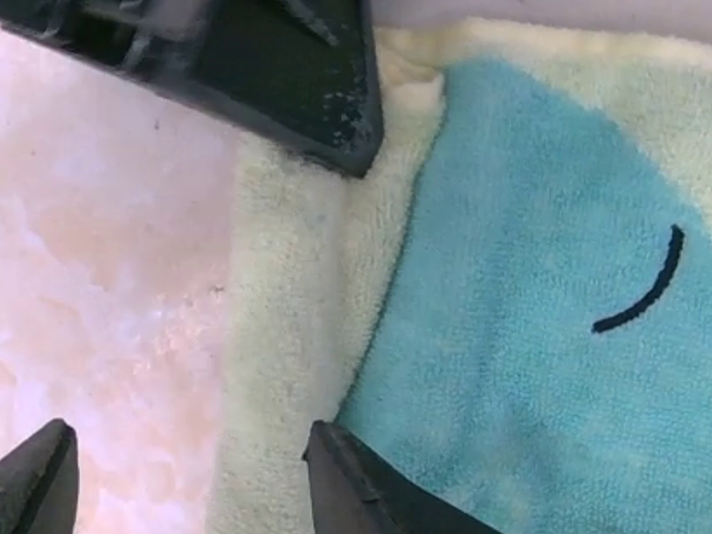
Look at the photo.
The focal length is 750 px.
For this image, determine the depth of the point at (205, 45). 12.1 cm
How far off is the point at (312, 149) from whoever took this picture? 15.9 cm
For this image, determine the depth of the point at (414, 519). 9.5 cm
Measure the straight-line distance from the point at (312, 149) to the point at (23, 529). 9.6 cm
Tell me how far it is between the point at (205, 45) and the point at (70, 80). 10.3 cm
